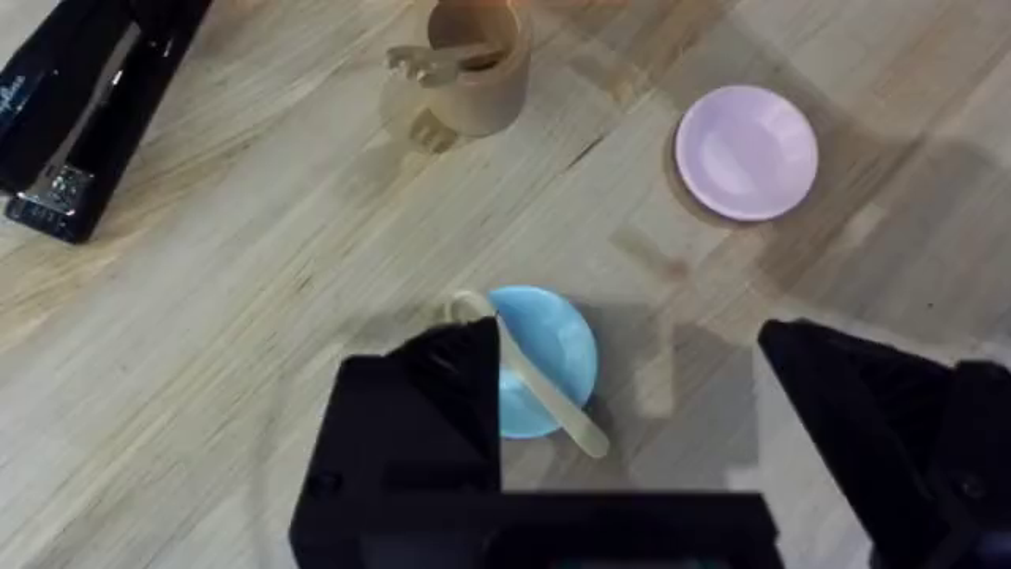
the pink plate at pixel (744,154) measured width (cm): 8.0
3D dist the black stapler at pixel (79,109) to the pink plate at pixel (744,154) (cm): 35.3
